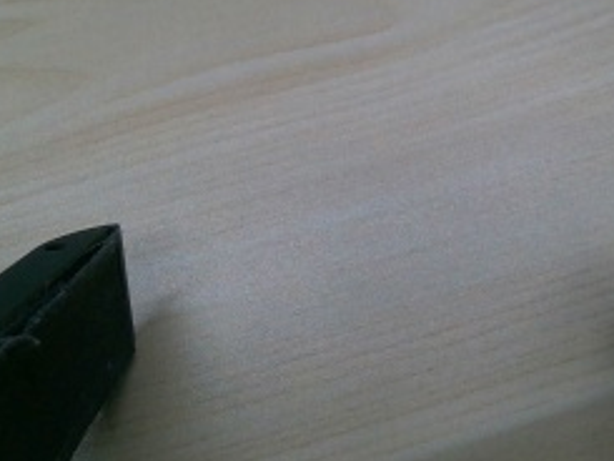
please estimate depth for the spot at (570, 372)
approximately 3.8 inches

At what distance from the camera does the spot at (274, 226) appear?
approximately 4.4 inches

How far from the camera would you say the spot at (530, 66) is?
approximately 4.9 inches

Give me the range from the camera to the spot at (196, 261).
approximately 4.3 inches

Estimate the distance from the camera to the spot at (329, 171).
approximately 4.6 inches

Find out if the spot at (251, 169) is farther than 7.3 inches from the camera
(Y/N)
N

